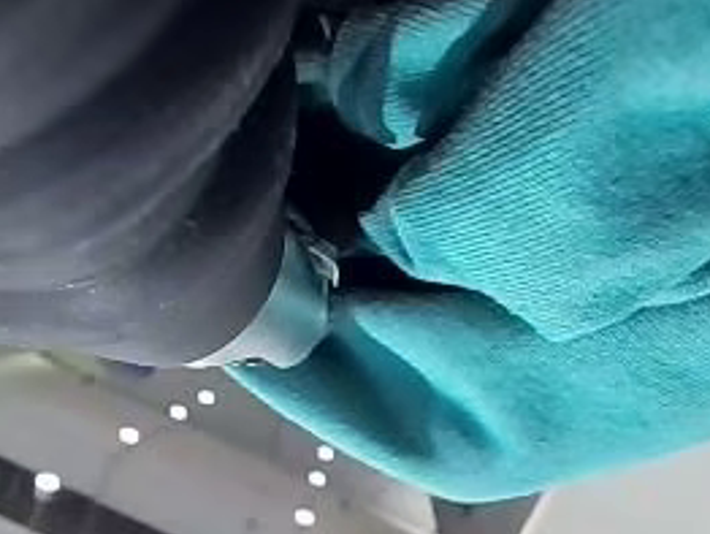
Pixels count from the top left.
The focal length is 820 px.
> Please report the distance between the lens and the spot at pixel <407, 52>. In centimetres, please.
8.3 centimetres
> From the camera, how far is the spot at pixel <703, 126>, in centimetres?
7.9 centimetres
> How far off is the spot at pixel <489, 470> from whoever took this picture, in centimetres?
11.6 centimetres
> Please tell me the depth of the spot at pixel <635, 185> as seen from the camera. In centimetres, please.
8.2 centimetres
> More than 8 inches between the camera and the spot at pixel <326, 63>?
no
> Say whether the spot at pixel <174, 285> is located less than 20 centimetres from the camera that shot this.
yes
